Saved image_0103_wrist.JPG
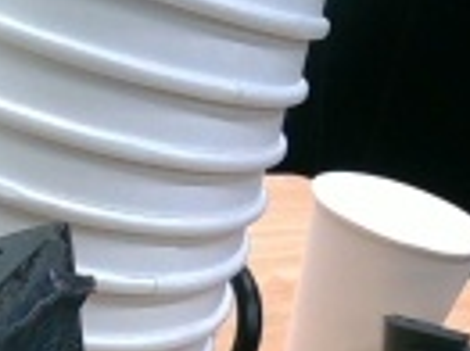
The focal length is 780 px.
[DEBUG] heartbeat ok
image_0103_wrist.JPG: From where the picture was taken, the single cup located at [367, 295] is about 0.341 meters away.
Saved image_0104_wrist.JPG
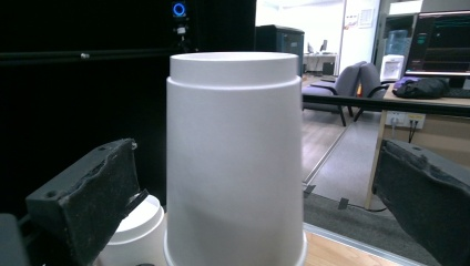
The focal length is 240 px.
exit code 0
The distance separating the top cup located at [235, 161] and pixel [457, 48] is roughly 1.878 meters.
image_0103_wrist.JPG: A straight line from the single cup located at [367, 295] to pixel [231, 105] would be 0.209 meters long.
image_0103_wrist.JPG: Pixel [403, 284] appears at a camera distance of 0.335 meters.
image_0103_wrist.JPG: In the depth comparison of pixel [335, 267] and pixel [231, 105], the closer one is pixel [231, 105].
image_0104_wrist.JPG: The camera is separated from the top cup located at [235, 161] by 0.098 meters.
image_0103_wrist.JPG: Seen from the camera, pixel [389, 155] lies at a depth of 1.563 meters.
